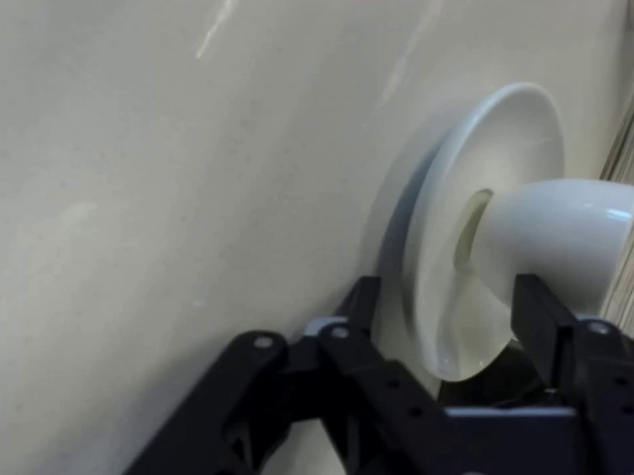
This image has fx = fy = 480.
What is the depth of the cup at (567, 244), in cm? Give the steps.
Actual size ≈ 5.4 cm
Opposite edges: (474, 236), (623, 249)
Apparent size = sqrt((623 - 474)^2 + (249 - 236)^2) = 150 px
Depth = focal length * actual size / apparent size = 480 * 5.4 / 150 = 17.3 cm
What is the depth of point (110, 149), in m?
0.093
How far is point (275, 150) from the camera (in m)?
0.122
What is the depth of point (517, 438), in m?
0.089
